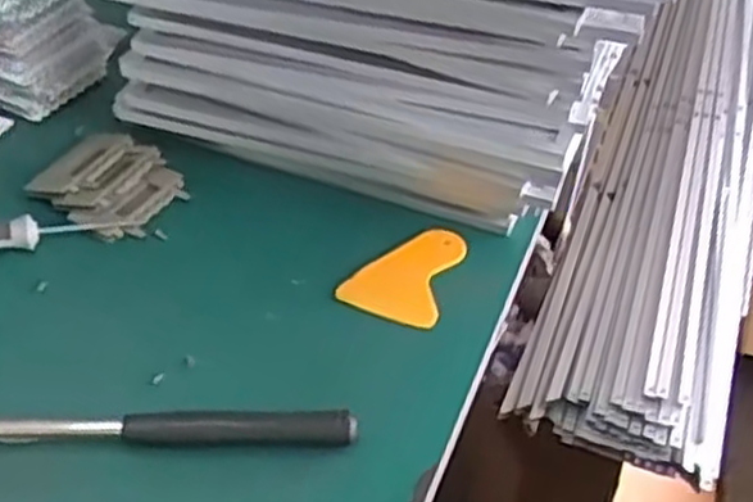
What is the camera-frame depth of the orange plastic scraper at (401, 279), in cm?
68.5
